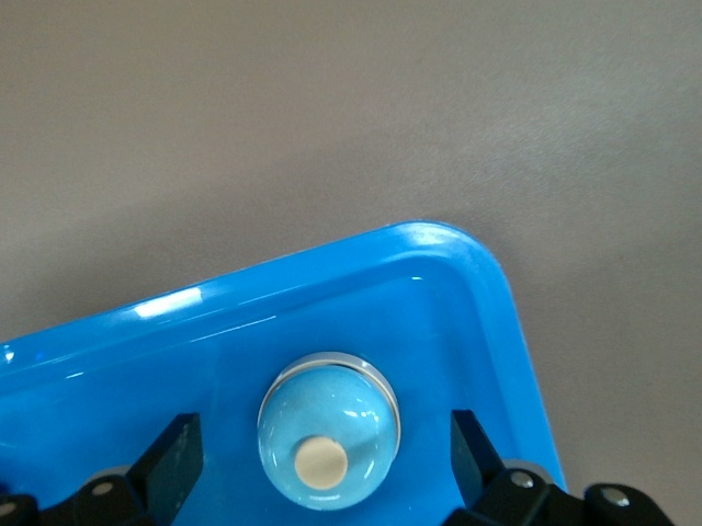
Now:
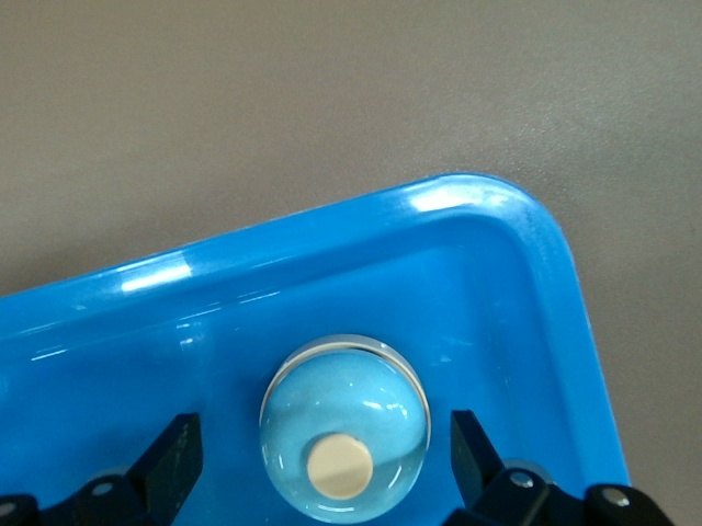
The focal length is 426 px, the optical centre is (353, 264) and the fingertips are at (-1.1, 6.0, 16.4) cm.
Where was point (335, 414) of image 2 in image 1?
[317, 420]
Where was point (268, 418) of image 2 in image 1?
[264, 423]
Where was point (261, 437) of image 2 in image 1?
[258, 438]
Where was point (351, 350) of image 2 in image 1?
[332, 366]
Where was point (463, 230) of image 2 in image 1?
[423, 265]
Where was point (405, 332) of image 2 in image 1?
[379, 348]
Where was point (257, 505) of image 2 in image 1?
[258, 498]
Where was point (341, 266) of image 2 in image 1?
[325, 294]
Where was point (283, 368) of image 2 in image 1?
[277, 381]
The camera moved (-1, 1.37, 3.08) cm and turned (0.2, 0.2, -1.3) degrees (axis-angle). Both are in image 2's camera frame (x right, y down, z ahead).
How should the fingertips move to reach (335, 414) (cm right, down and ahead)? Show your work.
Same point in image 1: (317, 420)
Lens distortion: small
Without the rotation = (317, 420) rotated by (-0.2, -0.2, 1.3) degrees = (312, 421)
Shift in x = 312 - 335 = -23 px
Pixels from centre = 312 - 353 = -41 px
Depth = (focal length × move right - pixels from centre × move ahead) / shift = (426 × (-1) - (-41) × 3.08) / (-23) = (-426 - (-126.28)) / (-23) = -299.72 / (-23) = 13.0 cm
Right of the camera = (x - centre x) × depth / focal length = (335 - 353) × 13.0 / 426 = -0.5 cm
Down from the camera = (y - centre y) × depth / focal length = (414 - 264) × 13.0 / 426 = 4.6 cm
From the fingertips = (right, down, depth) - fingertips = (-0.5, 4.6, 13.0) - (-1.1, 6.0, 16.4) = (0.6, -1.4, -3.4) cm
Between the fingers? maybe
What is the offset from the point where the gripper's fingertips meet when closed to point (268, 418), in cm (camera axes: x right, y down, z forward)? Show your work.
Same point in image 1: (264, 423)
Lens distortion: small
Without the rotation = (264, 423) rotated by (-0.2, -0.2, 1.3) degrees = (259, 423)
Shift in x = 259 - 268 = -9 px, too small to triangulate
Depth by eye ≈ 14.6 cm
Right of the camera = (x - centre x) × depth / focal length = (268 - 353) × 14.6 / 426 = -2.9 cm
Down from the camera = (y - centre y) × depth / focal length = (418 - 264) × 14.6 / 426 = 5.3 cm
From the fingertips = (right, down, depth) - fingertips = (-2.9, 5.3, 14.6) - (-1.1, 6.0, 16.4) = (-1.8, -0.7, -1.8) cm
Between the fingers? yes
